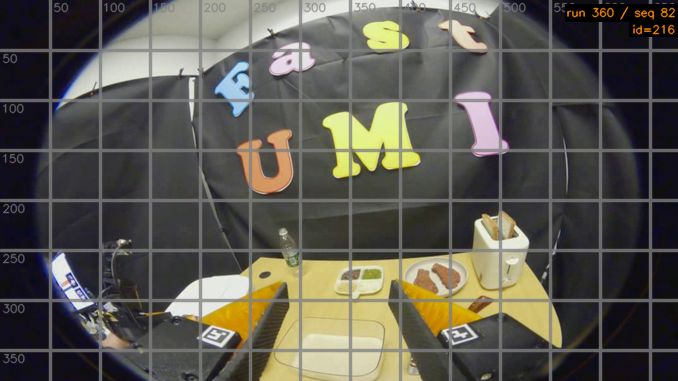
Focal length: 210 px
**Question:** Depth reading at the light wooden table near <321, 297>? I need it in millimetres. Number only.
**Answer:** 564

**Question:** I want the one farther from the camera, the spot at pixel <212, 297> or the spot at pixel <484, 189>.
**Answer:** spot at pixel <484, 189>

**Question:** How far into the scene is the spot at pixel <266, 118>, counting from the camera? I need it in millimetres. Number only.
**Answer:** 869

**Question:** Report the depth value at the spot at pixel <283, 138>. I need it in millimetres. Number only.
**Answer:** 865

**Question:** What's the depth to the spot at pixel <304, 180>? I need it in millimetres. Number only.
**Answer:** 871

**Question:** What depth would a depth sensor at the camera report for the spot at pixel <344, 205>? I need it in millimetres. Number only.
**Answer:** 833

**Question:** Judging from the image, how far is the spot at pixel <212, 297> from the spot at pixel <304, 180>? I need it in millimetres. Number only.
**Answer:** 633

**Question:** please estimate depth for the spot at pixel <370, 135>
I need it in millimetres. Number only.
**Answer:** 773

